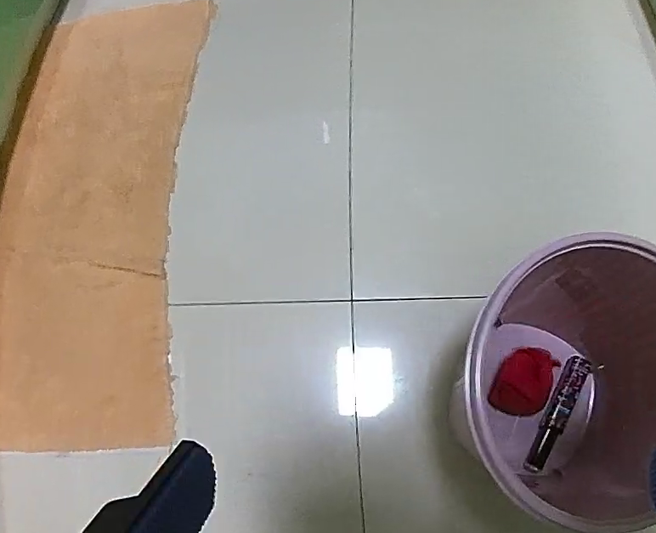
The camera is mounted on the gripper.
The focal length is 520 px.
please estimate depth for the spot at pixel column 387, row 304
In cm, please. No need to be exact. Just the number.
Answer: 54
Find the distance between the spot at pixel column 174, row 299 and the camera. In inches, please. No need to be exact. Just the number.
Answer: 22
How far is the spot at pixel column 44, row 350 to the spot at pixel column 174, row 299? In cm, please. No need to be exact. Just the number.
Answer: 18
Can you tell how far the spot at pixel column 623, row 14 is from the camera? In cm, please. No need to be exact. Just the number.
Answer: 66
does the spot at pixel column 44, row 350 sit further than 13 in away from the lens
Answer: Yes.
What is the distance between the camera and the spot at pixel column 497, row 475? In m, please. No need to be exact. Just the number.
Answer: 0.29
